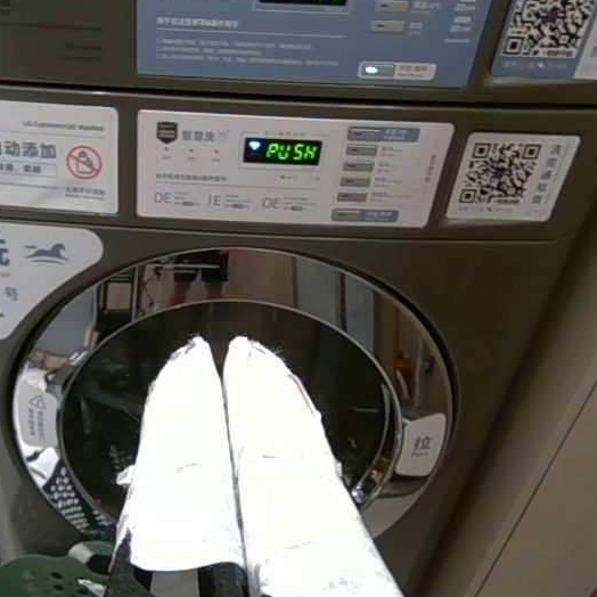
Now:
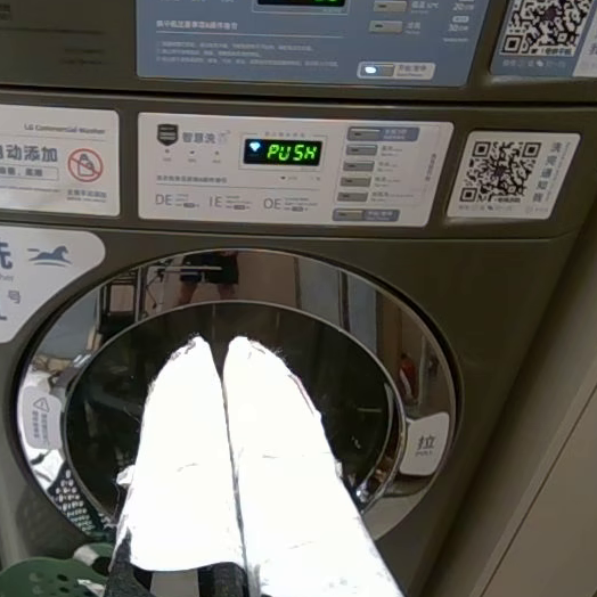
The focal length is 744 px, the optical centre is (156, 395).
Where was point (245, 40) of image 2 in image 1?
[246, 38]
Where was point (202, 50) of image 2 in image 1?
[202, 48]
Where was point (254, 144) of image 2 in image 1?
[254, 143]
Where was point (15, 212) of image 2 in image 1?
[13, 209]
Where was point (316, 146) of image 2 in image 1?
[315, 145]
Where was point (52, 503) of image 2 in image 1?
[48, 500]
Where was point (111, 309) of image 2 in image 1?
[107, 307]
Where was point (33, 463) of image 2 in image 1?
[28, 460]
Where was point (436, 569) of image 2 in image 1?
[431, 569]
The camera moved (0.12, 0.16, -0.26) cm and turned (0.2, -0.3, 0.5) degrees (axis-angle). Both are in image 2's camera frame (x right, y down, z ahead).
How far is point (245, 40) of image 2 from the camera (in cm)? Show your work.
In image 1: (246, 38)
Lens distortion: small
Corrected for the turn = (246, 38) rotated by (-0.2, 0.3, -0.5) degrees = (247, 40)
Disparity in x = 247 - 245 = 2 px, too small to triangulate
Estimated depth ≈ 59.8 cm
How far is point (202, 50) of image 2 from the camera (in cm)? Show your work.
In image 1: (202, 48)
Lens distortion: small
Corrected for the turn = (202, 48) rotated by (-0.2, 0.3, -0.5) degrees = (203, 51)
Disparity in x = 203 - 202 = 1 px, too small to triangulate
Estimated depth ≈ 60.5 cm
